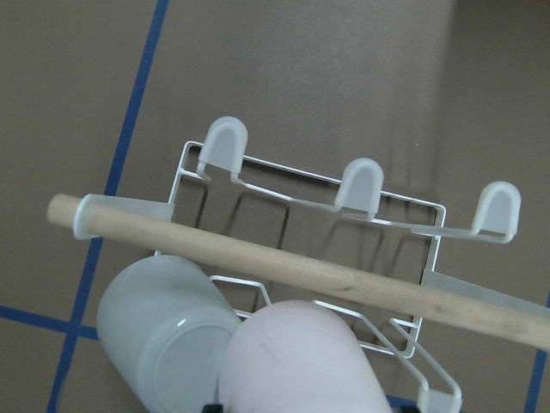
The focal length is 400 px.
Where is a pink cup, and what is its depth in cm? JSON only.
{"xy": [302, 360], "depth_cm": 14.4}
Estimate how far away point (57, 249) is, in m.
0.34
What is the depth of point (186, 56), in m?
0.35
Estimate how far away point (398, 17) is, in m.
0.35
